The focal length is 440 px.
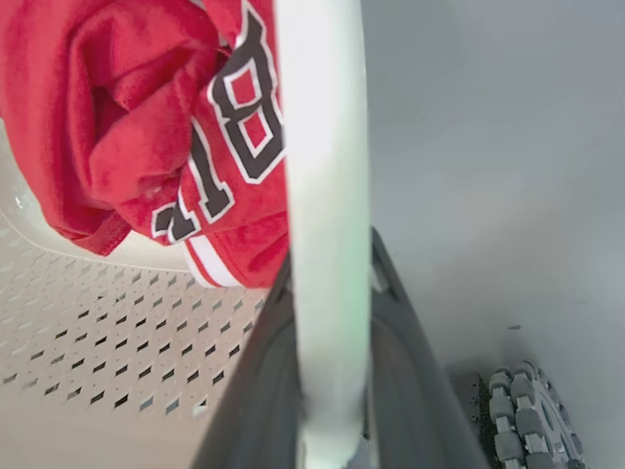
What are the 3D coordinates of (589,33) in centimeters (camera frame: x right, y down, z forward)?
(23.8, -17.3, 35.3)

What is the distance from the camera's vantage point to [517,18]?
0.365 metres

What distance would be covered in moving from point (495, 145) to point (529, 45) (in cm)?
9.6

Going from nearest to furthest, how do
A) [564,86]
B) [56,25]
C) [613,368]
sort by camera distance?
[56,25]
[564,86]
[613,368]

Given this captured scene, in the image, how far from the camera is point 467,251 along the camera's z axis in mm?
491

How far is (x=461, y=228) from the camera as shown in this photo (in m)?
0.481

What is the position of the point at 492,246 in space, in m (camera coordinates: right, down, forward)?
(0.200, 0.013, 0.480)

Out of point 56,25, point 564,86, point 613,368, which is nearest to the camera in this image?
point 56,25

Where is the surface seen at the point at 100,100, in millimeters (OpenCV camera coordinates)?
(-79, -50, 162)

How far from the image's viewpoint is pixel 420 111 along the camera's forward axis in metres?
0.428

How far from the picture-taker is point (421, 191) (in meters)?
0.471

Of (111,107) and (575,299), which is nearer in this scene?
(111,107)

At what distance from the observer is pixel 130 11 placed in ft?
0.476

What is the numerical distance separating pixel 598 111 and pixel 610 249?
0.152 metres

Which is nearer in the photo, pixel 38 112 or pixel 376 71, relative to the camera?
pixel 38 112

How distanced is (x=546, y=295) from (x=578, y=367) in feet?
0.352

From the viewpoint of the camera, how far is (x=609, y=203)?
16.66 inches

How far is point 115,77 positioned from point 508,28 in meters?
0.350

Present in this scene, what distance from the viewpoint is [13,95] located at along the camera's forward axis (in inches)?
6.28

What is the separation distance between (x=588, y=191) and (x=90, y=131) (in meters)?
0.445

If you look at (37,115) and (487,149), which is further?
(487,149)

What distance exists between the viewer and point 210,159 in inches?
6.74

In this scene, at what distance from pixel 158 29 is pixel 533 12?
34.6cm
